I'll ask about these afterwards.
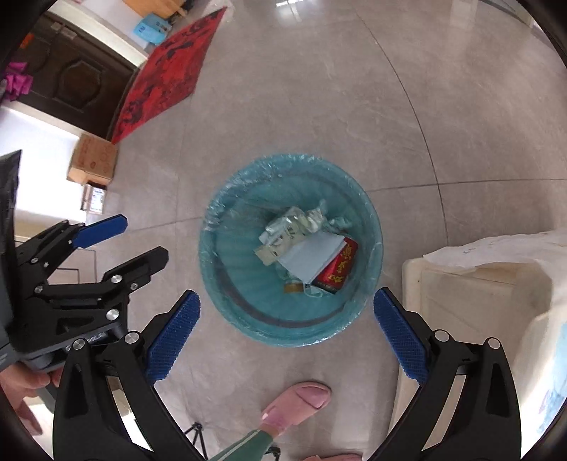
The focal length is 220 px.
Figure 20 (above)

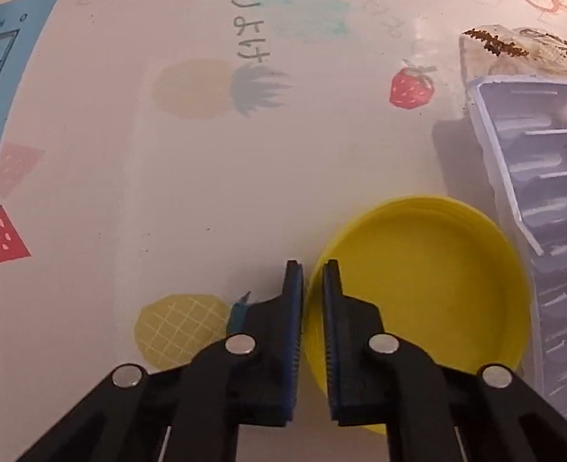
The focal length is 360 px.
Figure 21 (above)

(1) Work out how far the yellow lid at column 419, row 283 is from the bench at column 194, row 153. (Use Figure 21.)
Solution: Just about 101mm.
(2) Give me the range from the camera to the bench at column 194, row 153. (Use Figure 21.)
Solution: Its depth is about 140mm.
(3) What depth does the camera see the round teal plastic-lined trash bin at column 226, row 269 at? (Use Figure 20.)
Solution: Close to 308mm.
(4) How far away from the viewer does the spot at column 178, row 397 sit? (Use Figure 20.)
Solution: The depth is 579mm.
